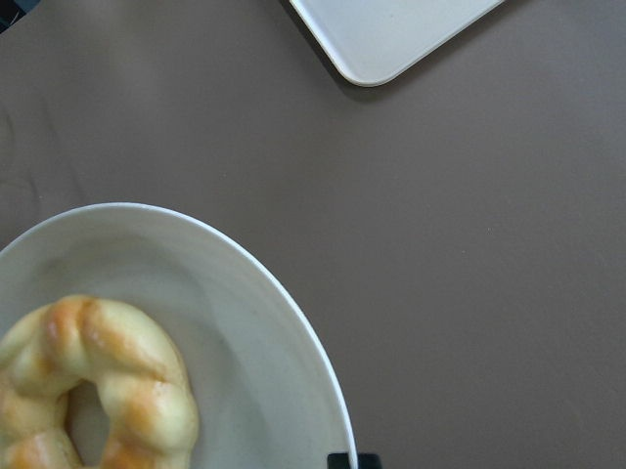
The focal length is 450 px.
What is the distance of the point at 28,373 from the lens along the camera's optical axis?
7.24 inches

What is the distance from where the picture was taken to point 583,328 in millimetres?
318

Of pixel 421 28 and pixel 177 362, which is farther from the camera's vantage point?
pixel 421 28

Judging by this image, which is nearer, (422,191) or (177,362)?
(177,362)

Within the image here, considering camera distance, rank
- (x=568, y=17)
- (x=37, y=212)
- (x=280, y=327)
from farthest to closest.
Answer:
(x=37, y=212)
(x=568, y=17)
(x=280, y=327)

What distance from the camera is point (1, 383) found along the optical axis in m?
0.188

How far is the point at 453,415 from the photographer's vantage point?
0.332m

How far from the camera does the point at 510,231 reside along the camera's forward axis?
1.123 ft

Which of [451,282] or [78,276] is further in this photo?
[451,282]

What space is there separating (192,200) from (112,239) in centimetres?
24.0

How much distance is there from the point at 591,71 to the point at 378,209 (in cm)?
19.3

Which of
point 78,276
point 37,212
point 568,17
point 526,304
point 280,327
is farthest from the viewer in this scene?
point 37,212

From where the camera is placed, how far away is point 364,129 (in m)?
0.388

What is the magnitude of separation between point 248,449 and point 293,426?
0.025 m

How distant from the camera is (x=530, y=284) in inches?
13.09

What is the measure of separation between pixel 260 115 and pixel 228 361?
0.282m

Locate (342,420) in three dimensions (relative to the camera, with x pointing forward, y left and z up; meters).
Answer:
(0.157, -0.010, -0.065)

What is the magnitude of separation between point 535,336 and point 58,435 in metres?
0.301

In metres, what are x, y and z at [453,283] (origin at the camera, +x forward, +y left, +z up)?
(0.347, -0.107, -0.039)

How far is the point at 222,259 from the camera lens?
178mm

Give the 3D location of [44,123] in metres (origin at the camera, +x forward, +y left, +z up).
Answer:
(0.491, 0.294, 0.119)

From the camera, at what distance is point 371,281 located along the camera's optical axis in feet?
1.197

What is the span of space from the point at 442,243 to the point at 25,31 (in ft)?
1.733
